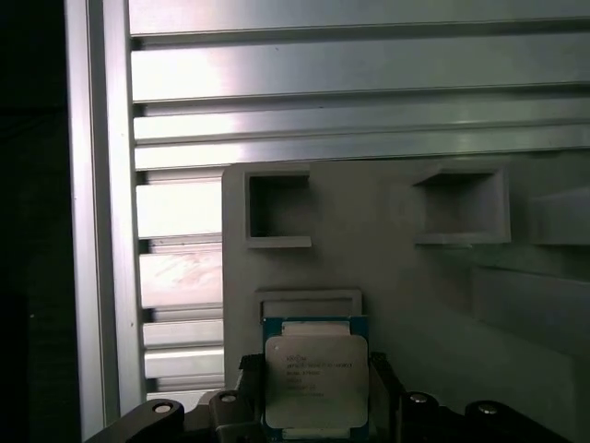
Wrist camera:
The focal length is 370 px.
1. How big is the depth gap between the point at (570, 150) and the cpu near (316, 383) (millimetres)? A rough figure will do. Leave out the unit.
71
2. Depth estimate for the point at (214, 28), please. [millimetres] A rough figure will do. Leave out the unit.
216
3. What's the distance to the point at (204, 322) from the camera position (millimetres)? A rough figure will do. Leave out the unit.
211
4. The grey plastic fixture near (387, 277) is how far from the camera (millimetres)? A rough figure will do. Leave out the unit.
208
